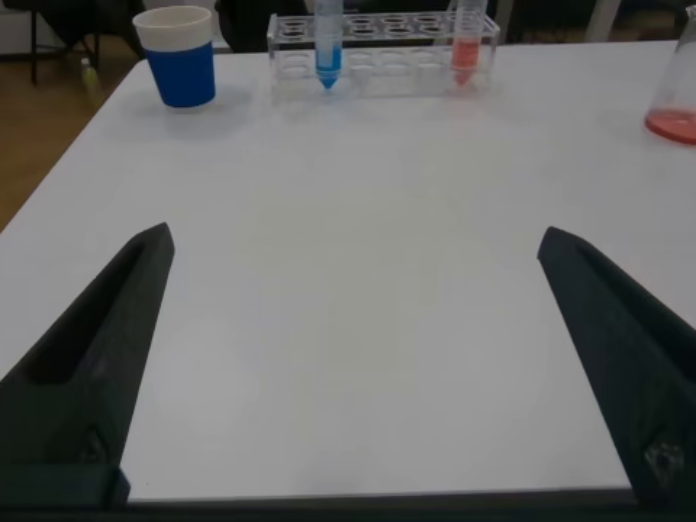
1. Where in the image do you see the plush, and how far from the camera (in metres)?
I can't spot any plush.
